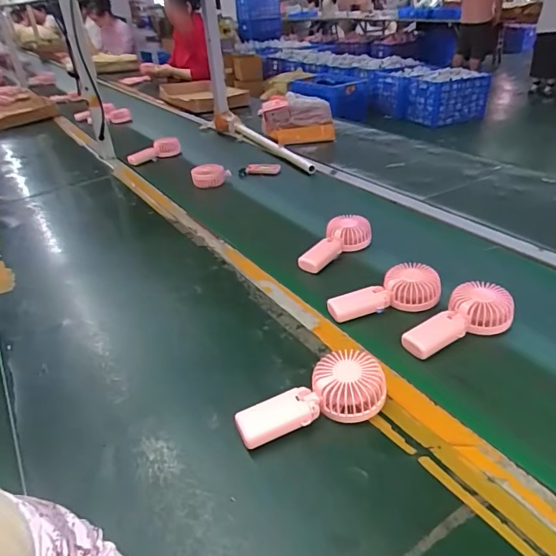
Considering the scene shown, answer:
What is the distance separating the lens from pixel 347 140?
149.3 centimetres

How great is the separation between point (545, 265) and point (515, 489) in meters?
0.47

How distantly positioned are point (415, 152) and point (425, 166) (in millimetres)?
124

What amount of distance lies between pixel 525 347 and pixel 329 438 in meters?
0.33

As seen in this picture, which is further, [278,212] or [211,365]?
[278,212]

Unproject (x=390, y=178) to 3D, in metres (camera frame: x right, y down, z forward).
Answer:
(0.294, -0.262, 1.184)

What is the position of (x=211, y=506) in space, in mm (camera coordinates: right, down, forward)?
(-67, 231, 457)

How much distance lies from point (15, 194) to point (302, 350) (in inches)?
38.37

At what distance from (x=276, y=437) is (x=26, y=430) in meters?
0.31

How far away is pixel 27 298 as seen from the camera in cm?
78.1

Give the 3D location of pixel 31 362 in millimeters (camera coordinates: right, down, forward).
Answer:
(-355, 122, 651)

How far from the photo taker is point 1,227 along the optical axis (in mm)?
1035

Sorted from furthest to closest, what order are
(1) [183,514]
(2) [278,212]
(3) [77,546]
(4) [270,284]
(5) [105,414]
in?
(2) [278,212] > (4) [270,284] > (5) [105,414] > (1) [183,514] > (3) [77,546]

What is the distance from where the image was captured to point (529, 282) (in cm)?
74.7

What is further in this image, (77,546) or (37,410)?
(37,410)

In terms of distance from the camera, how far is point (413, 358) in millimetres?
633

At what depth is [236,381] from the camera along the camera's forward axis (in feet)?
1.95

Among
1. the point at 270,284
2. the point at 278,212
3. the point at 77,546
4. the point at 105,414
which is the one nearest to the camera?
the point at 77,546

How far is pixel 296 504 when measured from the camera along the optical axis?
45.4 cm

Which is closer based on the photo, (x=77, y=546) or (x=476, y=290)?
(x=77, y=546)

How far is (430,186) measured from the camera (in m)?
1.13

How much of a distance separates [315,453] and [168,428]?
179 millimetres

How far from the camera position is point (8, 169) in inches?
52.96
